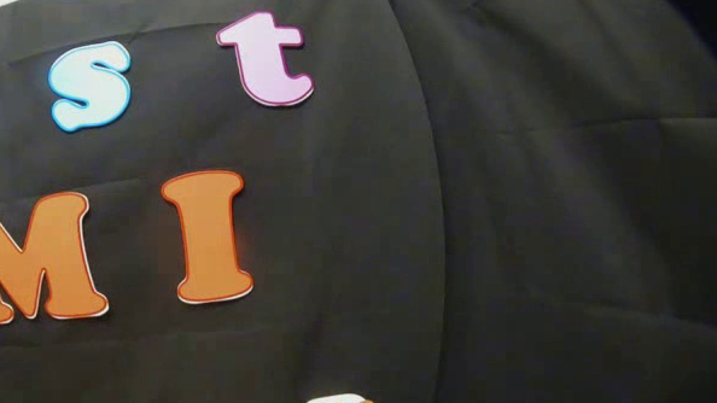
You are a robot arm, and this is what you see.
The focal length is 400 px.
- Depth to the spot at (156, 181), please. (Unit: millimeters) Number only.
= 678
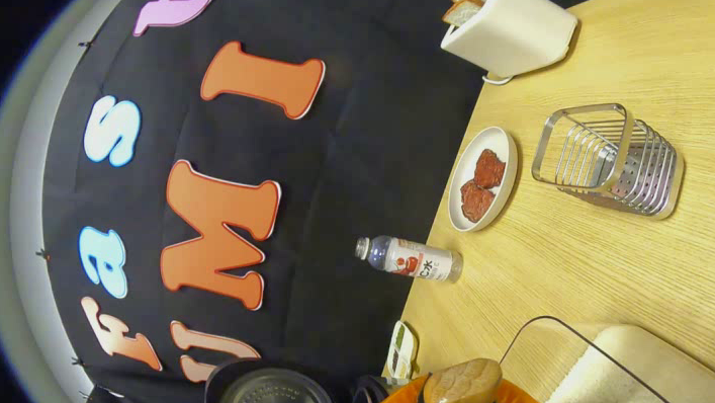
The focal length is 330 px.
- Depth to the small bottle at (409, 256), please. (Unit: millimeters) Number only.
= 507
